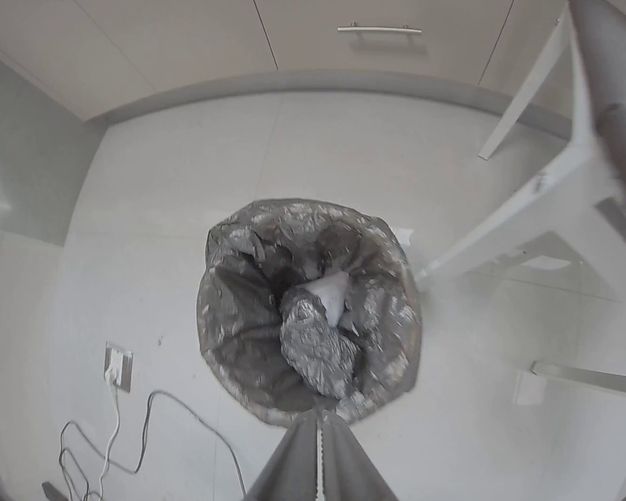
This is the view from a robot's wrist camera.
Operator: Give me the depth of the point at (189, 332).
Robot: approx. 50.4 cm
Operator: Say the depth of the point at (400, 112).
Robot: approx. 57.2 cm
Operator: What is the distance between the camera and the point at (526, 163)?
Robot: approx. 48.6 cm
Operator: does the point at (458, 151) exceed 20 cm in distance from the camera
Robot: yes
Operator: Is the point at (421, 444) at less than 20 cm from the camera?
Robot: no
